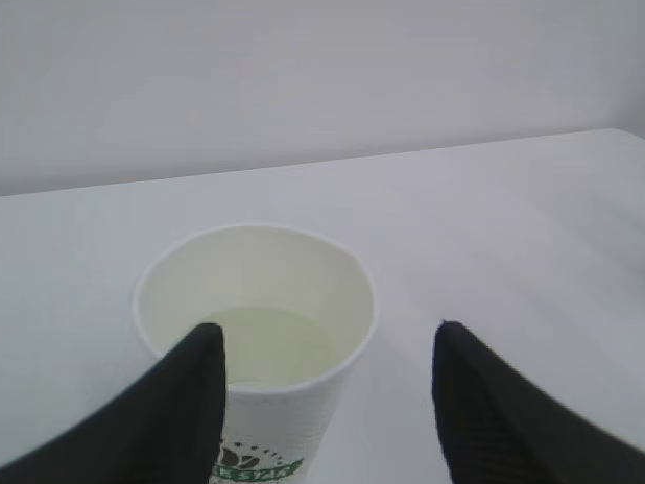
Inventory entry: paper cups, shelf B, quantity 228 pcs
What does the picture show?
A white cup with a green printed design stands on a plain pale surface, with two dark gripper fingers in the foreground.
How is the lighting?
Dim and soft
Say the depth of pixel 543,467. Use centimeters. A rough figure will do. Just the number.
7
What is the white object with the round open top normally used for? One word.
Drinking
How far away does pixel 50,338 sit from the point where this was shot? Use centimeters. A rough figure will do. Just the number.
30
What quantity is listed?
The listed quantity is 228 pcs.
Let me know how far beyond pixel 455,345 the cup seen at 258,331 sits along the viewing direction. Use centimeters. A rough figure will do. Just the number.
14
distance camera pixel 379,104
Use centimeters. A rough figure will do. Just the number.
55
